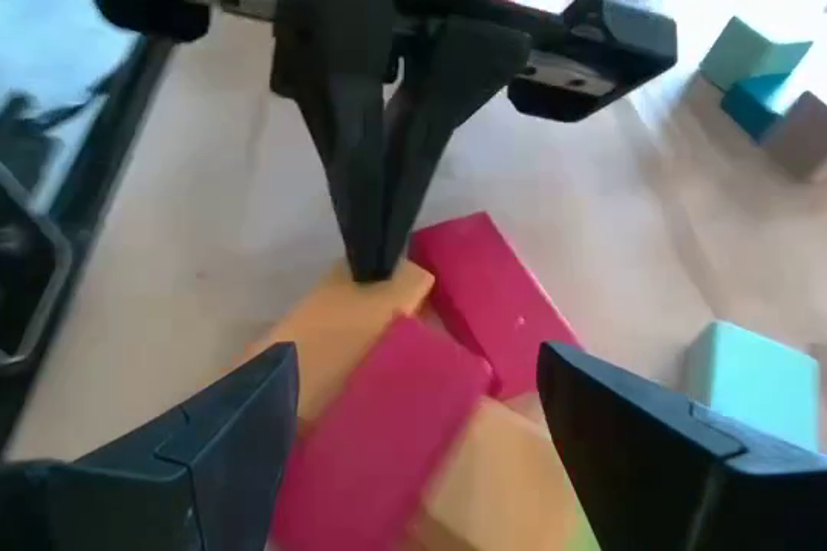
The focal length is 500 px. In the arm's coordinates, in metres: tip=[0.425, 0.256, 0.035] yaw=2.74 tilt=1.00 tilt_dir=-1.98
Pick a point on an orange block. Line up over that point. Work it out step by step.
Orange block: pixel (334, 323)
Spot straight below the gripper: (421, 390)
Error right in the image: about -0.022 m
Error up in the image: about 0.023 m
Image right, in the arm's axes = (cos(yaw), sin(yaw)) = (cos(2.74), sin(2.74)) = (-0.920, 0.391)
Image up, in the arm's axes = (-sin(yaw), cos(yaw)) = (-0.391, -0.920)
Move = error right * image right + error up * image up = -0.022 * (-0.920, 0.391) + 0.023 * (-0.391, -0.920) = (0.011, -0.030) m
Target = tip + move = (0.425, 0.256) + (0.011, -0.030) = (0.436, 0.226) m
Length of the move = sqrt(0.011^2 + (-0.030)^2) = 0.032 m
Lined up to begin with (within 0.02 m)? 0.032 >= 0.02, so no
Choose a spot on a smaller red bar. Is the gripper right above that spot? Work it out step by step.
Smaller red bar: pixel (365, 459)
Spot straight below the gripper: (421, 390)
Error right in the image: about -0.012 m
Error up in the image: about -0.017 m
Image right, in the arm's axes = (cos(yaw), sin(yaw)) = (cos(2.74), sin(2.74)) = (-0.920, 0.391)
Image up, in the arm's axes = (-sin(yaw), cos(yaw)) = (-0.391, -0.920)
Move = error right * image right + error up * image up = -0.012 * (-0.920, 0.391) + (-0.017) * (-0.391, -0.920) = (0.018, 0.011) m
Target = tip + move = (0.425, 0.256) + (0.018, 0.011) = (0.443, 0.267) m
Length of the move = sqrt(0.018^2 + 0.011^2) = 0.021 m
Lined up (within 0.02 m)? 0.021 >= 0.02, so no
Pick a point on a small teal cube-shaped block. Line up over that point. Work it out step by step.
Small teal cube-shaped block: pixel (754, 377)
Spot straight below the gripper: (421, 390)
Error right in the image: about 0.097 m
Error up in the image: about 0.012 m
Image right, in the arm's axes = (cos(yaw), sin(yaw)) = (cos(2.74), sin(2.74)) = (-0.920, 0.391)
Image up, in the arm's axes = (-sin(yaw), cos(yaw)) = (-0.391, -0.920)
Move = error right * image right + error up * image up = 0.097 * (-0.920, 0.391) + 0.012 * (-0.391, -0.920) = (-0.094, 0.027) m
Target = tip + move = (0.425, 0.256) + (-0.094, 0.027) = (0.331, 0.283) m
Length of the move = sqrt((-0.094)^2 + 0.027^2) = 0.098 m
Lined up to begin with (within 0.02 m)? 0.098 >= 0.02, so no
